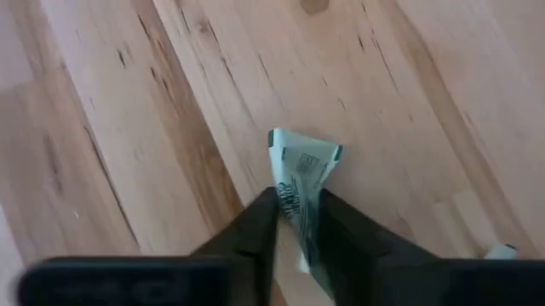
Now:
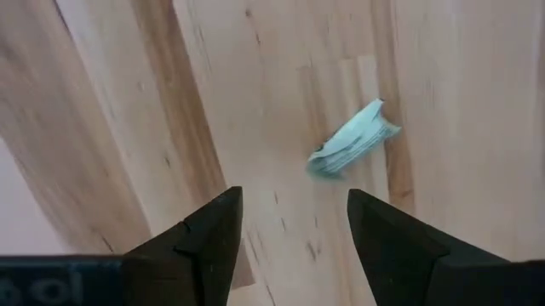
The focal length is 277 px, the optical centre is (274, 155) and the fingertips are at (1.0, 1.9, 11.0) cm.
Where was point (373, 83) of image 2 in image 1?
[483, 222]
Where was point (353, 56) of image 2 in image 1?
[446, 197]
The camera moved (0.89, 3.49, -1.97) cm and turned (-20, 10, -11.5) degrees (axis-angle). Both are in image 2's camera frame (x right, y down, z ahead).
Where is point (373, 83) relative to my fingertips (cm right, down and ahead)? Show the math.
In image 1: (483, 222)
Lens distortion: small
Without the rotation = (483, 222) rotated by (20, -10, 11.5) degrees = (403, 153)
Disparity in y = 153 - 83 = 70 px
Pixels from centre = 153 - 155 = -2 px
Depth = (focal length * move down - pixels from centre * move ahead) / disparity = (277 * 3.49 - (-2) * (-1.97)) / 70 = (966.73 - 3.94) / 70 = 962.79 / 70 = 13.8 cm
Right of the camera = (x - centre x) * depth / focal length = (373 - 274) * 13.8 / 277 = 4.9 cm
Down from the camera = (y - centre y) * depth / focal length = (83 - 155) * 13.8 / 277 = -3.6 cm
Offset = (right, down, depth) - fingertips = (4.9, -3.6, 13.8) - (1.0, 1.9, 11.0) = (3.9, -5.5, 2.8) cm
If I closed now, would that point be between the fingertips? no
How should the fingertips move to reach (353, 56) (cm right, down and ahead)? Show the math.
In image 1: (446, 197)
Lens distortion: small
Without the rotation = (446, 197) rotated by (20, -10, 11.5) degrees = (382, 126)
Disparity in y = 126 - 56 = 70 px
Pixels from centre = 126 - 155 = -29 px
Depth = (focal length * move down - pixels from centre * move ahead) / disparity = (277 * 3.49 - (-29) * (-1.97)) / 70 = (966.73 - 57.13) / 70 = 909.6 / 70 = 13.0 cm
Right of the camera = (x - centre x) * depth / focal length = (353 - 274) * 13.0 / 277 = 3.7 cm
Down from the camera = (y - centre y) * depth / focal length = (56 - 155) * 13.0 / 277 = -4.6 cm
Offset = (right, down, depth) - fingertips = (3.7, -4.6, 13.0) - (1.0, 1.9, 11.0) = (2.7, -6.5, 2.0) cm
If I closed now, would that point be between the fingertips? no
